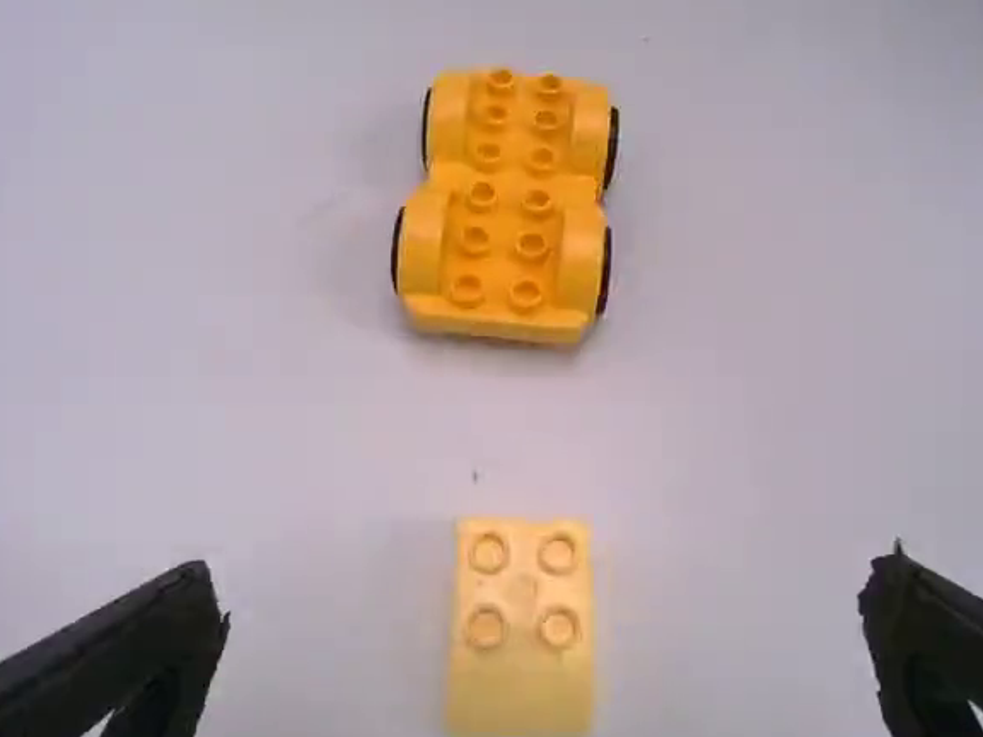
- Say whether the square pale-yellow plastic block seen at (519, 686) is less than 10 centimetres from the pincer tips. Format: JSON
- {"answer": true}
